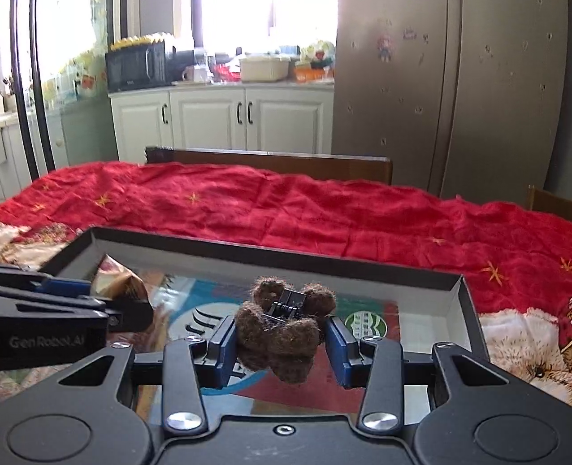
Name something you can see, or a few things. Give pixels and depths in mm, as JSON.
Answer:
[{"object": "red bear cloth", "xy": [375, 216], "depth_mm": 362}, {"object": "golden wrapped candy", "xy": [118, 281], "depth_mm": 171}, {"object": "brown fuzzy hair clip", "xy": [283, 330], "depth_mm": 126}, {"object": "shallow box", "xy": [468, 314], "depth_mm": 191}]

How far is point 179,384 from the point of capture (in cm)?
6.7

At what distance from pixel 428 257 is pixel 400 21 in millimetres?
1023

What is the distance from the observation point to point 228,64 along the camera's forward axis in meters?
1.759

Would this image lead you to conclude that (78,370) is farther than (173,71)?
No

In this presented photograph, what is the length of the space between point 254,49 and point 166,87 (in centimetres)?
57.3

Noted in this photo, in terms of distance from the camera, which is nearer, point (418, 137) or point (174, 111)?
point (418, 137)

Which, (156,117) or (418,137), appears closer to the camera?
(418,137)

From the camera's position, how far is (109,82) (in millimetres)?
1700

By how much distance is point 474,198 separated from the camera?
3.815ft

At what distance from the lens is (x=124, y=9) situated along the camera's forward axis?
1698 mm

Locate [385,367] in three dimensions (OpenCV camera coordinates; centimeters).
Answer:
(2.5, 3.4, 7.8)

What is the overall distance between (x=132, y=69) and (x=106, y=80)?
222mm

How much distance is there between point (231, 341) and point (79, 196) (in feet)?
1.372

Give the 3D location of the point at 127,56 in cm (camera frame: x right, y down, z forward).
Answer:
(-91.6, -103.0, 159.2)

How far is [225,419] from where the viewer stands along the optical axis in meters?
0.056

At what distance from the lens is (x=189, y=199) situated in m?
0.395

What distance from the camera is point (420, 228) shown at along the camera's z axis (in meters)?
0.347
